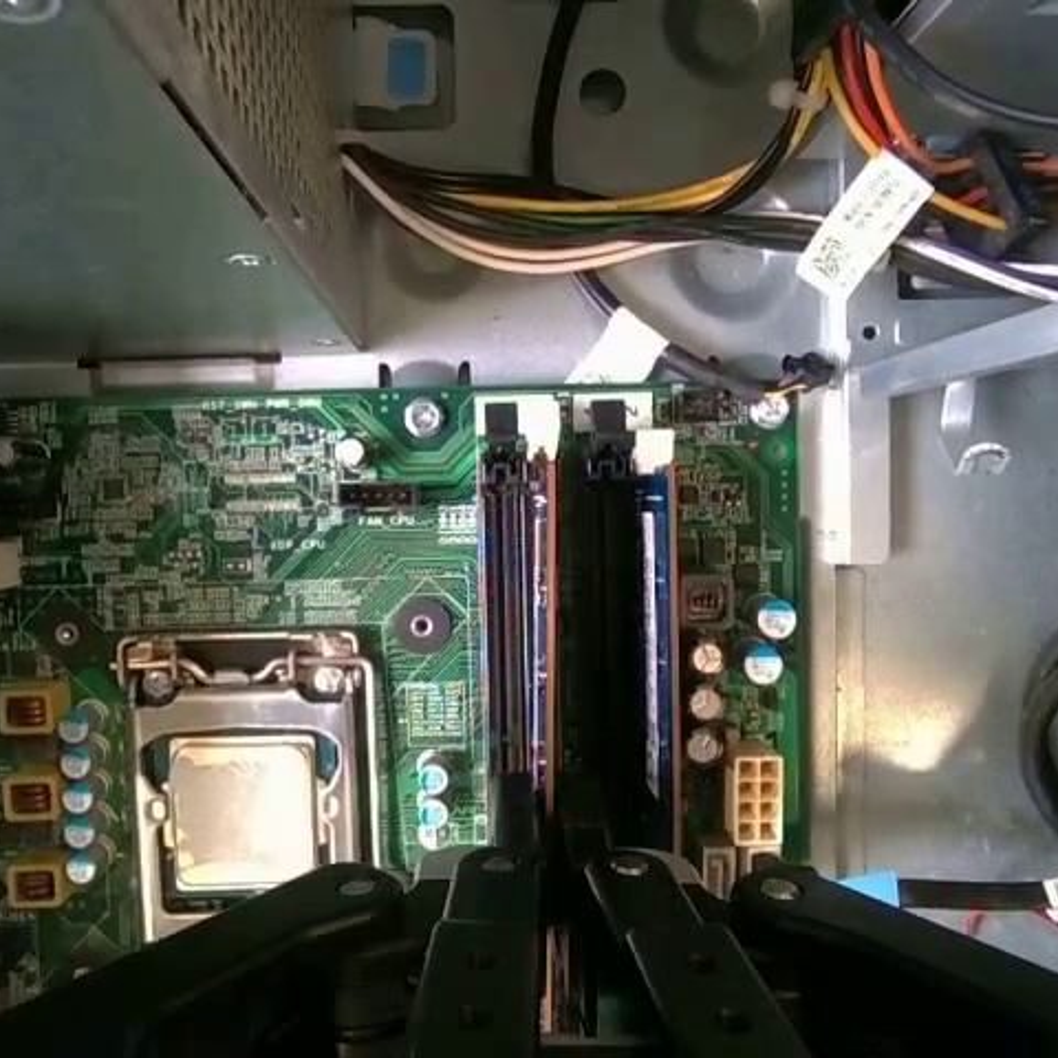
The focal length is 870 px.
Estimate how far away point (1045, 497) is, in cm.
20.2
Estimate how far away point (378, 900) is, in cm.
10.4
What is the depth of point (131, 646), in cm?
17.9
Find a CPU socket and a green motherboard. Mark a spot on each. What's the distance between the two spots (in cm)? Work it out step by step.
CPU socket: at (252, 721), depth: about 18.1 cm
Green motherboard: at (131, 660), depth: about 17.9 cm
Gap across the image: about 2.8 cm
Depth gap = 18.1 - 17.9 = 0.2 cm
Distance = sqrt(gap across the image^2 + depth gap^2) = sqrt(2.8^2 + 0.2^2) = 2.8 cm
